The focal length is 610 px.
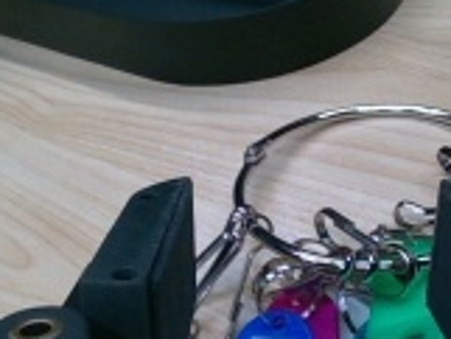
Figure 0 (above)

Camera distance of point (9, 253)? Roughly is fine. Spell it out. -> twenty-one centimetres
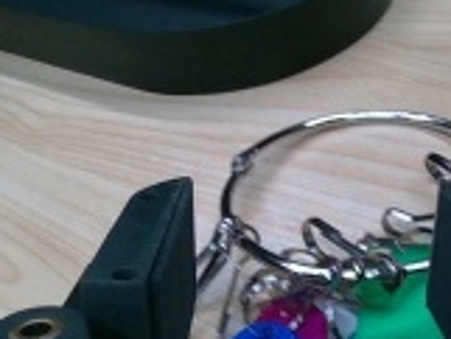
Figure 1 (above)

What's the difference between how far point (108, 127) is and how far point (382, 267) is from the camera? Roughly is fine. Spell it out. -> eleven centimetres
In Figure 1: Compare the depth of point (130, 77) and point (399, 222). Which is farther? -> point (130, 77)
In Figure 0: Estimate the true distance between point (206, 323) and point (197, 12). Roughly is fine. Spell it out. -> seventeen centimetres
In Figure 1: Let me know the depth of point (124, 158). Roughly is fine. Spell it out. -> twenty-three centimetres
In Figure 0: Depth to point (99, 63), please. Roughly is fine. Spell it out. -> twenty-eight centimetres
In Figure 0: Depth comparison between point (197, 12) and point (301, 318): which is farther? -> point (197, 12)
